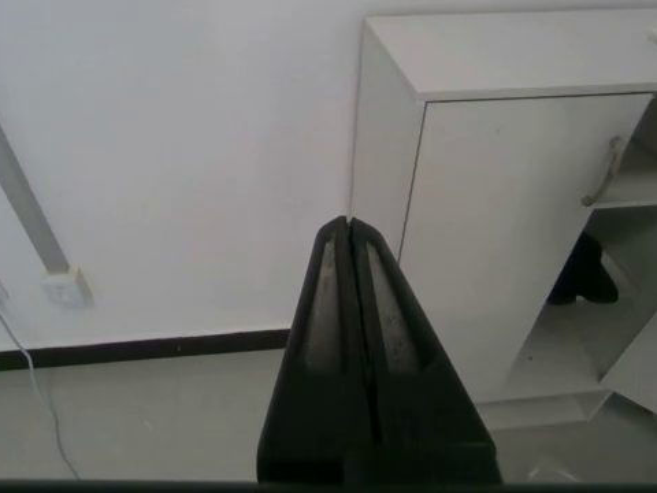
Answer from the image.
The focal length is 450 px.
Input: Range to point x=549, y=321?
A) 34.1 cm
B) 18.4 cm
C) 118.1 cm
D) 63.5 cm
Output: C)
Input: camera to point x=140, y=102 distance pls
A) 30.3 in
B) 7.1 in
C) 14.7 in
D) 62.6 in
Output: A)
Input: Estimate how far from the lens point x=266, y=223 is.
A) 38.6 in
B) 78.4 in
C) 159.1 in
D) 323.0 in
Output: A)
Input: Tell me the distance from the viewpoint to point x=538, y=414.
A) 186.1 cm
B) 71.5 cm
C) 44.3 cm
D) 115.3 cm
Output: D)
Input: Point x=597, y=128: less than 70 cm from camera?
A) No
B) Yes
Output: B)
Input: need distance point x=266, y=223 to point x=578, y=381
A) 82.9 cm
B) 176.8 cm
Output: A)
